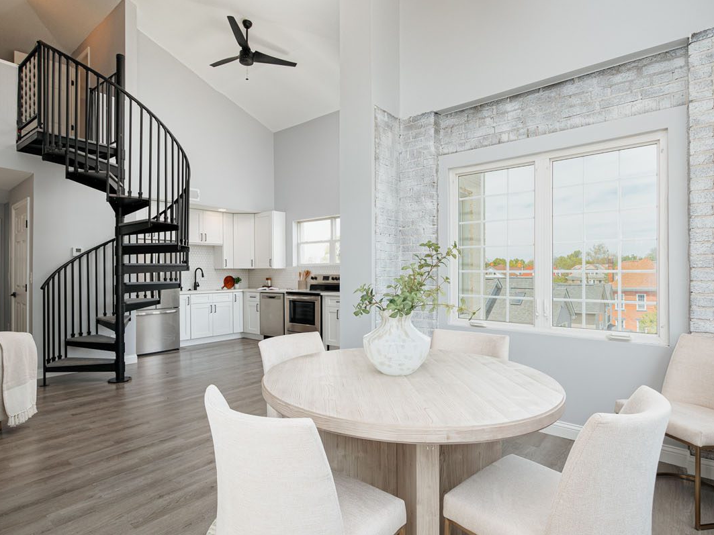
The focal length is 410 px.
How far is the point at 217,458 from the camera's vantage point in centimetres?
105

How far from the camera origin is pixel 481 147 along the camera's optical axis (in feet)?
11.5

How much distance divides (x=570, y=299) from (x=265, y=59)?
14.0 feet

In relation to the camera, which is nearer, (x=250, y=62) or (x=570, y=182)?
(x=570, y=182)

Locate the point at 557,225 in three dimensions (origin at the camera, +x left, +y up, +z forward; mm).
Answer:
(-1504, 315, 3202)

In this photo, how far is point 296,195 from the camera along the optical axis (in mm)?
7202

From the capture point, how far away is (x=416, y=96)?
149 inches

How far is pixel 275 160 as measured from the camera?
7.64m

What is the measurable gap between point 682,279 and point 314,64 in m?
5.01

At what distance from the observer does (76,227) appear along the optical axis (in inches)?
190

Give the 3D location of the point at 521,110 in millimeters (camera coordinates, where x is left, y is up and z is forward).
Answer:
(-1280, 1235, 3319)

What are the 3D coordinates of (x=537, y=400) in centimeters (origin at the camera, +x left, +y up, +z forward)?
(-61, -45, 144)

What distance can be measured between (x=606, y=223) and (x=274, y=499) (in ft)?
9.62

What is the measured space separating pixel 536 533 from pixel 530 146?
109 inches

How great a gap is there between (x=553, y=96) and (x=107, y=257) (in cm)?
506

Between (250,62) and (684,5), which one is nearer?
(684,5)

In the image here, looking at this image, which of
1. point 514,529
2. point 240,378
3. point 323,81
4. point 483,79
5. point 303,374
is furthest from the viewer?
point 323,81

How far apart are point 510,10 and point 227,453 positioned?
366 cm

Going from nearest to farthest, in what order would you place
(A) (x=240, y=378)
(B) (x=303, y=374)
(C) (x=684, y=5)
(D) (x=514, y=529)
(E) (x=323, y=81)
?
(D) (x=514, y=529) → (B) (x=303, y=374) → (C) (x=684, y=5) → (A) (x=240, y=378) → (E) (x=323, y=81)

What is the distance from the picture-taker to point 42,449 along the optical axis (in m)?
2.65

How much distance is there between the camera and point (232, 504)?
3.41 ft

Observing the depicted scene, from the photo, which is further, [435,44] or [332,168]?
[332,168]

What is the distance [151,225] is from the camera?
4.23 meters
